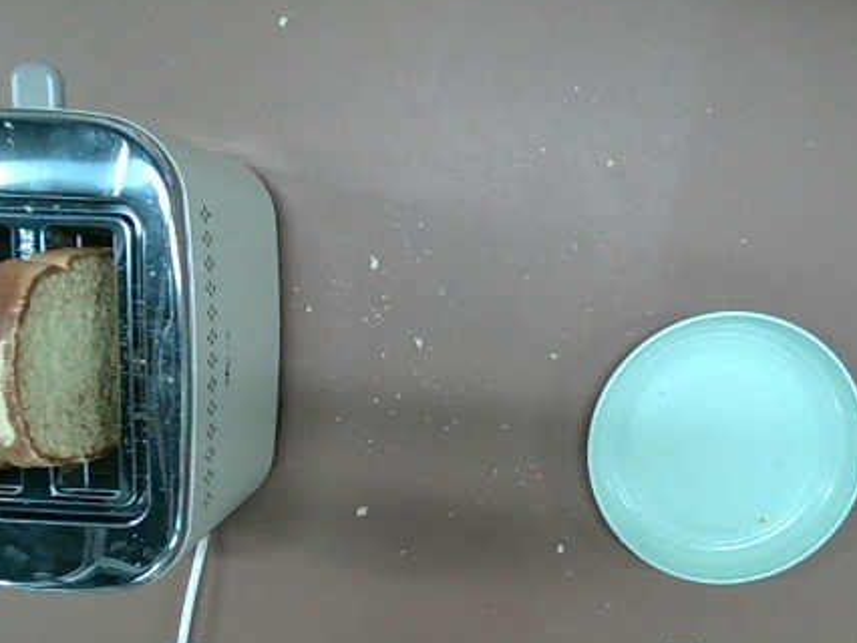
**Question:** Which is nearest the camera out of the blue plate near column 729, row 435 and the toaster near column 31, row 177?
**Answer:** The toaster

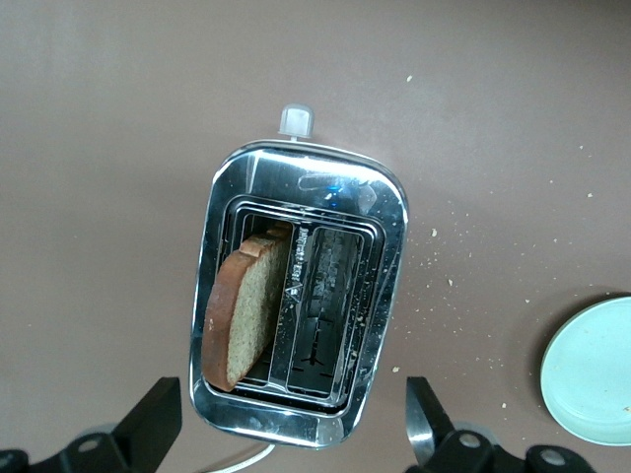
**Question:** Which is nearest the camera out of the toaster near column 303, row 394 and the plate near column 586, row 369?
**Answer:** The toaster

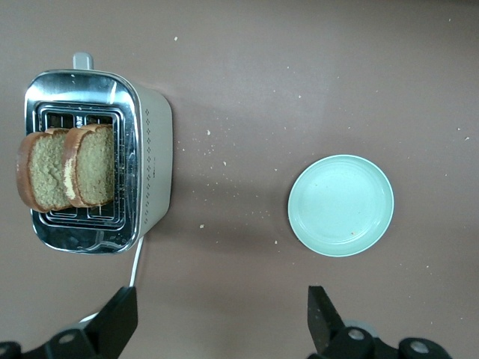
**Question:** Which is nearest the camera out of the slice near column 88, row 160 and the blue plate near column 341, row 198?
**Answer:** The slice

